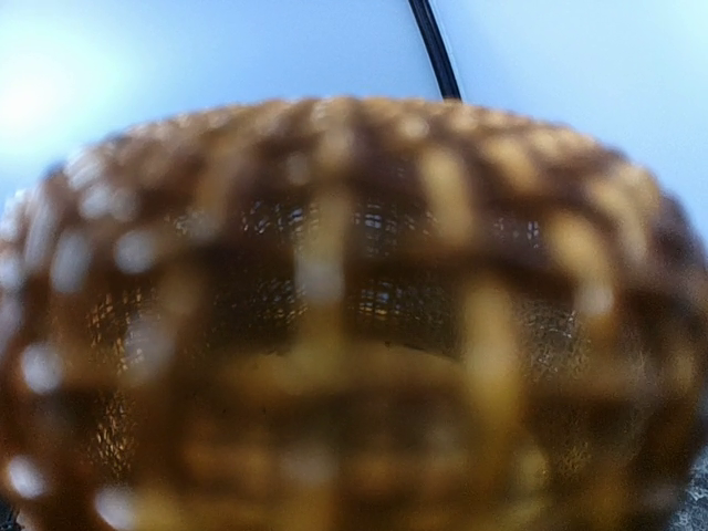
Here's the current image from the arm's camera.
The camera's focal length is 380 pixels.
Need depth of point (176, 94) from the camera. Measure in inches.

Around 22.6 inches

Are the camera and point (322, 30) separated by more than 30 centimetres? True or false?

True

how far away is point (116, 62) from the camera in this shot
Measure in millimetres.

Around 517 millimetres

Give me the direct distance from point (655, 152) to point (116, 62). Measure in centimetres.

Around 85.3 centimetres

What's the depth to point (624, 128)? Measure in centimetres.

Around 40.4 centimetres

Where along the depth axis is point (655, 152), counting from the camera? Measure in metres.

Around 0.372 metres

